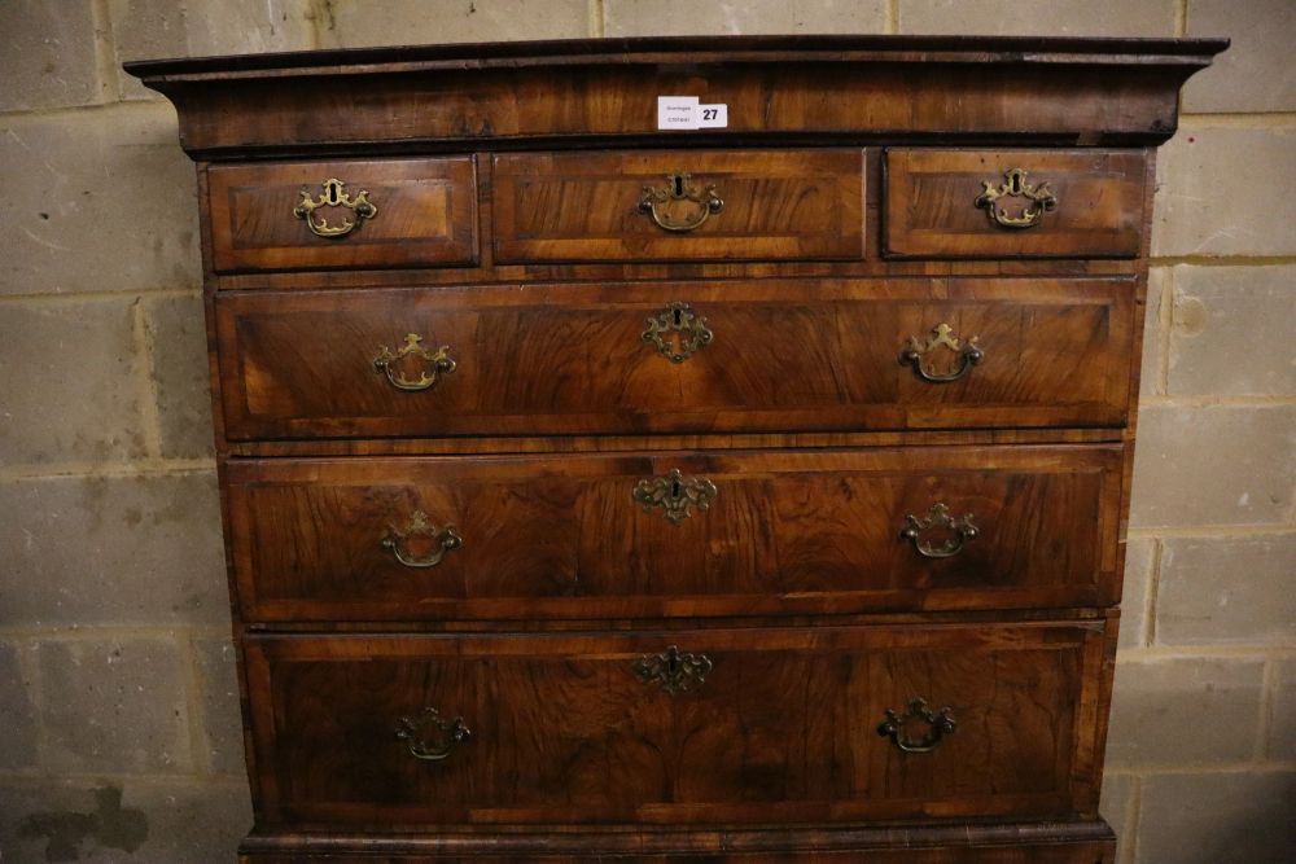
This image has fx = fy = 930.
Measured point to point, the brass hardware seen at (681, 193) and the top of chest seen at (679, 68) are 122 mm apart.
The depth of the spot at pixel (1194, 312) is 1334 mm.
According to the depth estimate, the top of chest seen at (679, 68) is 928 mm from the camera.
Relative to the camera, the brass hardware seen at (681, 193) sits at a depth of 955 mm.
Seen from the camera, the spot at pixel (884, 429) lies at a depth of 988 mm.
